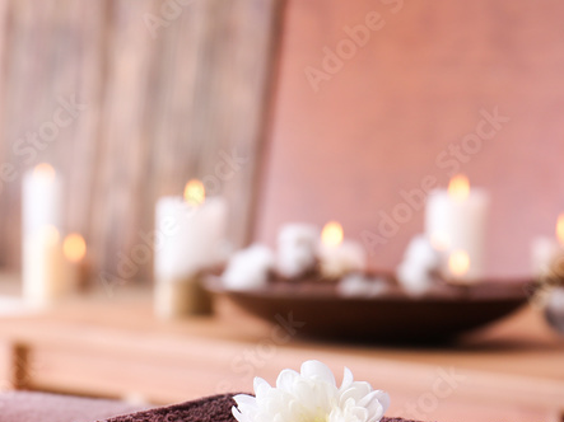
Relative to the camera, the wooden bowl near (x=378, y=310) sits at a depth of 5.5 ft.
The range from the camera to point (x=322, y=421) is 3.4 ft.
Relative to the camera, point (x=276, y=78) sits at a depth of 7.8 ft.
The estimated distance from the wooden bowl near (x=378, y=310) to point (x=471, y=46) is 2.1 ft.
Along the camera's viewing axis, point (x=471, y=46) is 7.1 ft out.
